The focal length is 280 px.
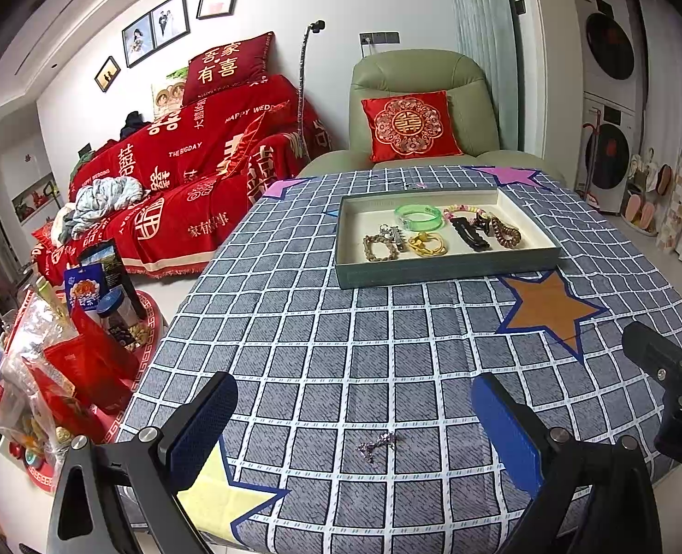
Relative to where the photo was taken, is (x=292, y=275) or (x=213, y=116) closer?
(x=292, y=275)

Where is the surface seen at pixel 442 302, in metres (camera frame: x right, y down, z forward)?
(0.110, 0.027, 0.294)

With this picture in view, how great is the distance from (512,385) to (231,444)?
0.246m

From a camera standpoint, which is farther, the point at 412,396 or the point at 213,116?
the point at 213,116

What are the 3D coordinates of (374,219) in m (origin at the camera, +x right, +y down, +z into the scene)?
(0.055, -0.096, 0.465)

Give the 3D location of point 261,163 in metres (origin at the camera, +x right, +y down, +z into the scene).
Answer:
(-0.327, -0.466, 1.074)

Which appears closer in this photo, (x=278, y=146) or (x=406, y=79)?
(x=278, y=146)

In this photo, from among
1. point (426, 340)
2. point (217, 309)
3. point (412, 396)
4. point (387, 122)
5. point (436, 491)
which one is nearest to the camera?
point (436, 491)

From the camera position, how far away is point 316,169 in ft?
3.239

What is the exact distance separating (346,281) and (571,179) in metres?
1.579

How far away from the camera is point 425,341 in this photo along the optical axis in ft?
0.844

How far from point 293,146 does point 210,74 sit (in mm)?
1069

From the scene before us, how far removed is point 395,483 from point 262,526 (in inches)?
4.02

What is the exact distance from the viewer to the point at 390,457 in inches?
6.91

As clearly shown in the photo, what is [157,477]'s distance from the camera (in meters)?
0.046

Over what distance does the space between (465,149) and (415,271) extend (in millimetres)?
1185

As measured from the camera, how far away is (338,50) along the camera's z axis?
56.99 inches

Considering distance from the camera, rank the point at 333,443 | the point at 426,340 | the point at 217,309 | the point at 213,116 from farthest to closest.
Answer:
the point at 213,116 > the point at 217,309 > the point at 426,340 > the point at 333,443

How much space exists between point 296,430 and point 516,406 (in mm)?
181

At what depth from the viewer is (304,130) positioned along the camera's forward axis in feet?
4.652

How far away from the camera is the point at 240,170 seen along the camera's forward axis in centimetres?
122.7

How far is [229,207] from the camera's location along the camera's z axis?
3.954 ft

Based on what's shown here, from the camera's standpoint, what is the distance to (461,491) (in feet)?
0.468
